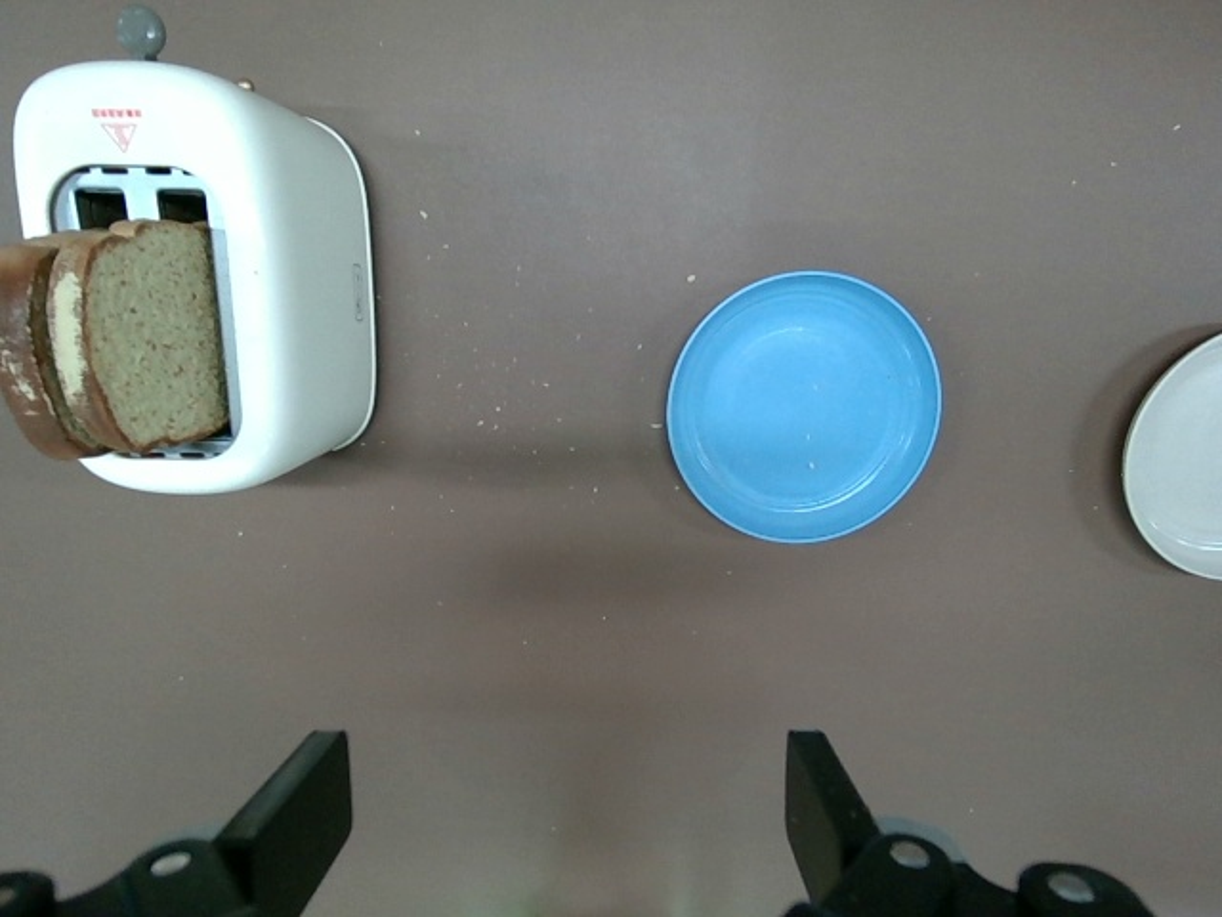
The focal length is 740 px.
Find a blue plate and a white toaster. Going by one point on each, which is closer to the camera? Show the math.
Blue plate: pixel (802, 405), depth ≈ 55.0 cm
White toaster: pixel (308, 251), depth ≈ 41.8 cm
Comparison: 41.8 < 55.0
Closer: white toaster
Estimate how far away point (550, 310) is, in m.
0.541
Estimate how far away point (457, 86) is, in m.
0.506
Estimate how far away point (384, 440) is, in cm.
56.5
